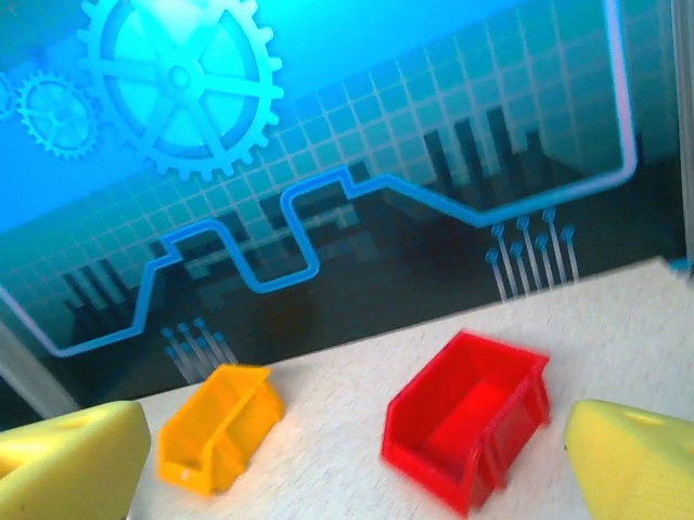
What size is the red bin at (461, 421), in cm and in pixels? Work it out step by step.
Actual size: about 18.1 cm
Opposite edges: (419, 483), (516, 347)
Apparent size = sqrt((516 - 419)^2 + (483 - 347)^2) = 167 px
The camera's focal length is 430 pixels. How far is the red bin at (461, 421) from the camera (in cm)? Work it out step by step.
Depth = focal length * actual size / apparent size = 430 * 18.1 / 167 = 46.6 cm
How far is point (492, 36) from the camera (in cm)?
51.5
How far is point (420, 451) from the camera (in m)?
0.50
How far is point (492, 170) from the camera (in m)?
0.59
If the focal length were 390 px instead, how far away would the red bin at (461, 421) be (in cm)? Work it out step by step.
Depth = focal length * actual size / apparent size = 390 * 18.1 / 167 = 42.3 cm
